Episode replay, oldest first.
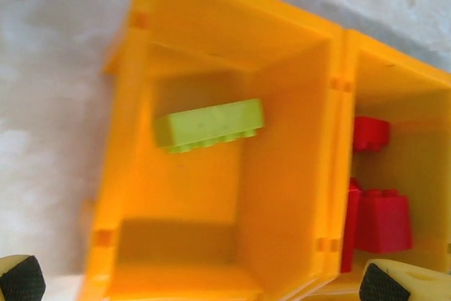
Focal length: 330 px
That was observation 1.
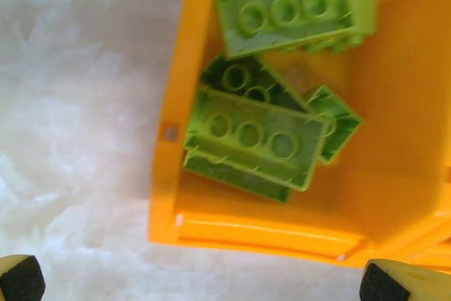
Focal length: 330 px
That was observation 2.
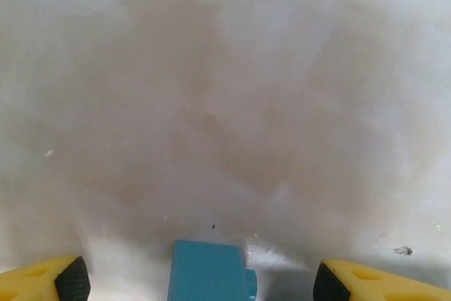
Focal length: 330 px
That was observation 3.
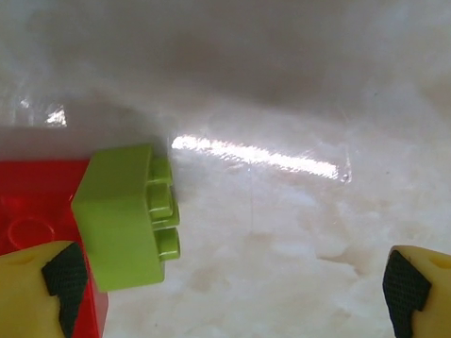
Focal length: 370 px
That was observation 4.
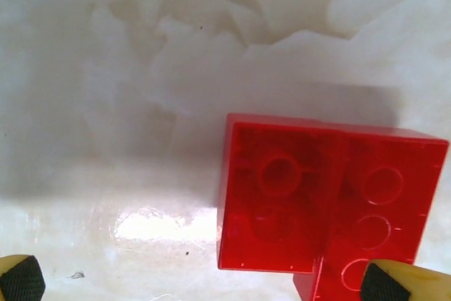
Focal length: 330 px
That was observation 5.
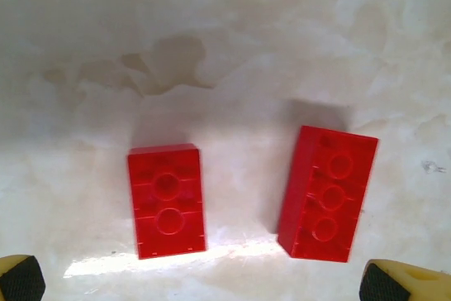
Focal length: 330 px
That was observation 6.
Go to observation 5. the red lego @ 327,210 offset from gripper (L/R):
4.0 centimetres right
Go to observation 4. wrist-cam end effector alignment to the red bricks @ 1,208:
6.6 centimetres left and 0.5 centimetres up
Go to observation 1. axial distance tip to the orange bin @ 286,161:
10.7 centimetres
